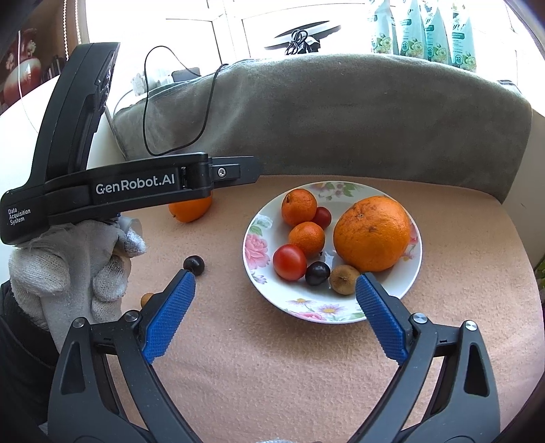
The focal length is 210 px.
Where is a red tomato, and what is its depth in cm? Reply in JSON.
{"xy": [288, 259], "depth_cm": 18.0}
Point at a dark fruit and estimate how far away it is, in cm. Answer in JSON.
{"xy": [318, 271], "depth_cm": 17.8}
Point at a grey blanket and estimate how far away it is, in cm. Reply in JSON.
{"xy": [362, 116], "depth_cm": 22.1}
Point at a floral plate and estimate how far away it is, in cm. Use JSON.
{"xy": [318, 303], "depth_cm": 15.7}
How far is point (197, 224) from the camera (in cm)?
29.5
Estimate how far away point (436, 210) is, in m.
0.21
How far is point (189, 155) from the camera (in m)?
0.08
